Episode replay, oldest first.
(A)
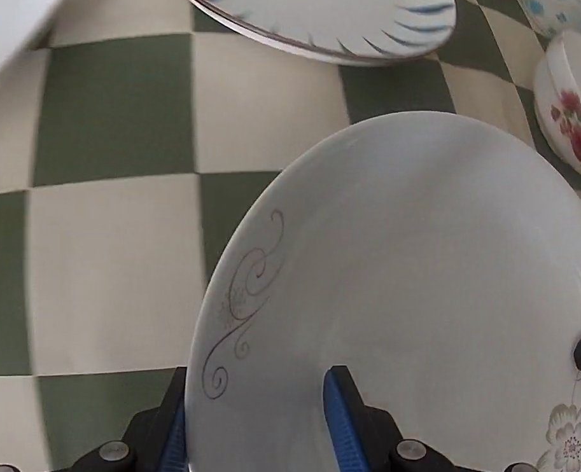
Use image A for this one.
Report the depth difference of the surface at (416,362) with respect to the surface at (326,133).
-2.0 in.
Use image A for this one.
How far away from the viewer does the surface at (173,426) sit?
3.2 in.
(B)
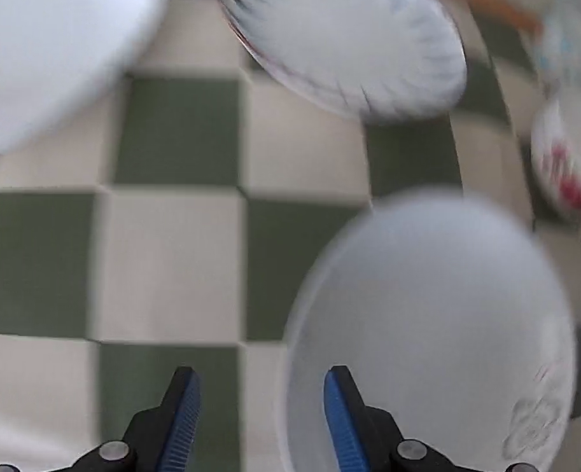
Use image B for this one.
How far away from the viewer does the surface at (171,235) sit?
7.8 in.
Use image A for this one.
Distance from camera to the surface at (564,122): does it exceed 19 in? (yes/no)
No.
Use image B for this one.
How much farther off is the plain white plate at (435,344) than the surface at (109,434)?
2.2 in.
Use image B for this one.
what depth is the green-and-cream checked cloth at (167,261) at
7.6 in.
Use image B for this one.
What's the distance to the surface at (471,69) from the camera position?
11.6 in.
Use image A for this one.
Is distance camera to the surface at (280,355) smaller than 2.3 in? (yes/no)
No.
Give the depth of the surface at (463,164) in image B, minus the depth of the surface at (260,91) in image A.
2.8 in.
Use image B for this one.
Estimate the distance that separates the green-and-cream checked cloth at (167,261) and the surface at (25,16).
9.1 in.
